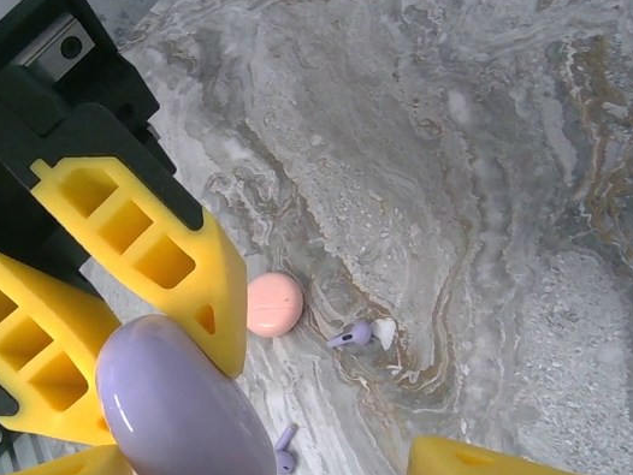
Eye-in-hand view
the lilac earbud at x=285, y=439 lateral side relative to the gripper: right
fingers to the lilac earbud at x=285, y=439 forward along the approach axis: 7 inches
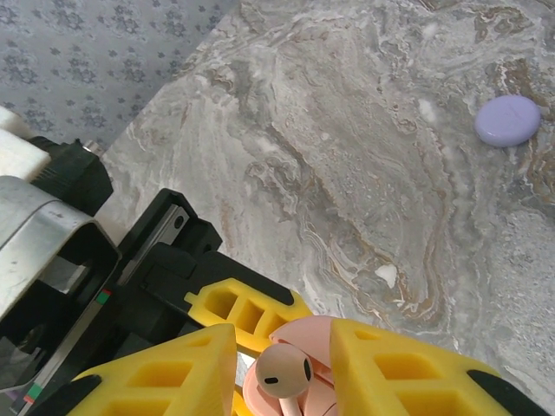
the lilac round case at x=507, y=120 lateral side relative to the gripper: right
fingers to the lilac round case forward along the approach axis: 9 inches
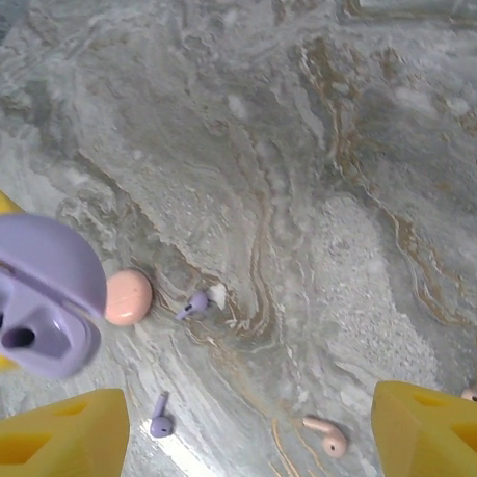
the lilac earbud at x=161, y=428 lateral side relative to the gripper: left
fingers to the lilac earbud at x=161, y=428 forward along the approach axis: 6 inches
